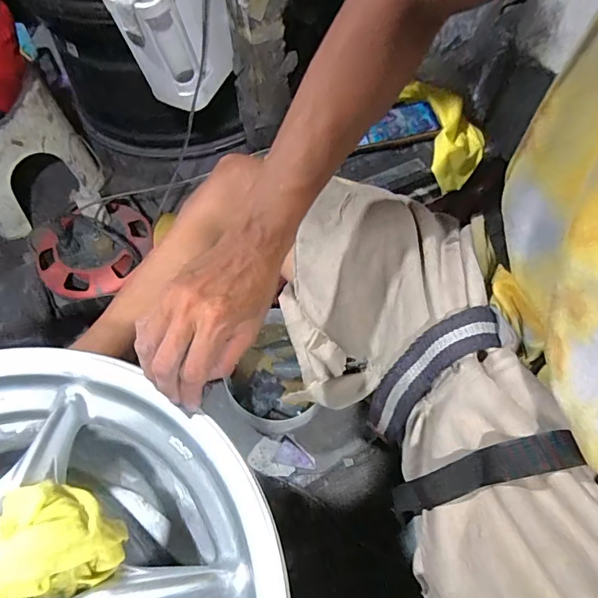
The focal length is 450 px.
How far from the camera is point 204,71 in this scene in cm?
61.6

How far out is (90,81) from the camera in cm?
88.2

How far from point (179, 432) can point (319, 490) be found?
0.32 meters

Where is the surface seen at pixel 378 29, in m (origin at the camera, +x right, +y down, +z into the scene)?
(0.056, -0.195, 0.344)

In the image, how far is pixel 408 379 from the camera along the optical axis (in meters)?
0.39

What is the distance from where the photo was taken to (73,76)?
2.921 feet

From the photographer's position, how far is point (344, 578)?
55.6cm

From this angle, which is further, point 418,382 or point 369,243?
point 369,243

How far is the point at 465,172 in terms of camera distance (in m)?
0.70

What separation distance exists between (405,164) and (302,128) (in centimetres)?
36.9

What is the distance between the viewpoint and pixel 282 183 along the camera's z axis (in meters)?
0.36

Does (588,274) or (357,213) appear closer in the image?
(588,274)

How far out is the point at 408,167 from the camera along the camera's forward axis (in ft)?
2.27

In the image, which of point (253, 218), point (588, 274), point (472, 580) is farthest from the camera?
point (253, 218)

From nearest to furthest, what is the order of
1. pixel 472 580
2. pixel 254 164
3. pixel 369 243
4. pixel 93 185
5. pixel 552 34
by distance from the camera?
pixel 472 580
pixel 369 243
pixel 254 164
pixel 552 34
pixel 93 185

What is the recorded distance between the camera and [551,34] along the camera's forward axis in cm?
60.1

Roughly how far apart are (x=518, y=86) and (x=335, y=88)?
42.5cm

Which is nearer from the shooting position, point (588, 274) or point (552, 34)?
point (588, 274)

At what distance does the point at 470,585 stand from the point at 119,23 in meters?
0.66

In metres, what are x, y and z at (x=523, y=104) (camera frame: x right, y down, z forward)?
(0.304, -0.264, 0.657)

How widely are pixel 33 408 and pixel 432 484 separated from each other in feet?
1.15

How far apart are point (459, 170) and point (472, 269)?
1.115ft

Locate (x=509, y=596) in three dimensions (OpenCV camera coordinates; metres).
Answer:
(0.130, 0.186, 0.282)
